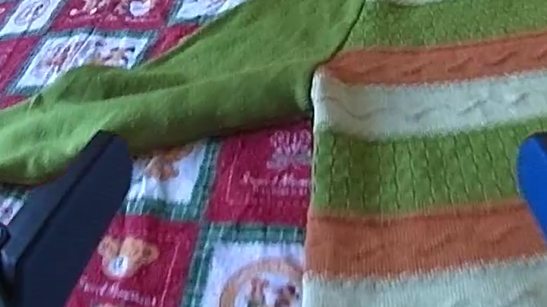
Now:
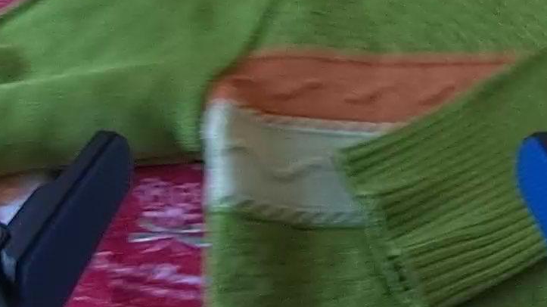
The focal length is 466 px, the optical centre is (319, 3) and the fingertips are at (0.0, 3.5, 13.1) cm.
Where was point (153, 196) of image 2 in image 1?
[282, 140]
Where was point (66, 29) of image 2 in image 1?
[214, 56]
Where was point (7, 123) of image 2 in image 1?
[183, 105]
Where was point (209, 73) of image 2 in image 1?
[312, 65]
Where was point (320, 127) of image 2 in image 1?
[383, 88]
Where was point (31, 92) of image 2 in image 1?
[196, 89]
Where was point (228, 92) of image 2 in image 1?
[324, 72]
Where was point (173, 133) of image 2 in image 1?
[292, 97]
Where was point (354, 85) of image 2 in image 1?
[405, 64]
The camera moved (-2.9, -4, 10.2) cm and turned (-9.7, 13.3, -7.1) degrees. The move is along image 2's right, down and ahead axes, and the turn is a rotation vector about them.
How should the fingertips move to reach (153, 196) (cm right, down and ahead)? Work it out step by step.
Same point in image 1: (282, 140)
Lens distortion: too large to triangulate
Estimated depth ≈ 14.5 cm
Right of the camera ≈ -5.8 cm
Down from the camera ≈ 6.8 cm
Offset = (right, down, depth) - fingertips = (-5.8, 6.8, 14.5) - (0.0, 3.5, 13.1) = (-5.8, 3.3, 1.4) cm
Between the fingers? no
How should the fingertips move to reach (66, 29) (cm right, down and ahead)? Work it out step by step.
Same point in image 1: (214, 56)
Lens distortion: large, but it has little effect on this depth
With the camera's turn undone = (214, 56) rotated by (9.7, -13.3, 7.1) degrees = (91, -44)
Disparity in y = -44 - 29 = -73 px
Pixels from centre = -44 - 3 = -47 px
Depth = (focal length × move down - pixels from centre × move ahead) / disparity = (466 × (-4) - (-47) × 10.2) / (-73) = (-1864 - (-479.4)) / (-73) = -1384.6 / (-73) = 19.0 cm
Right of the camera ≈ -11.6 cm
Down from the camera ≈ 1.2 cm
Offset = (right, down, depth) - fingertips = (-11.6, 1.2, 19.0) - (0.0, 3.5, 13.1) = (-11.6, -2.3, 5.9) cm
Between the fingers? no
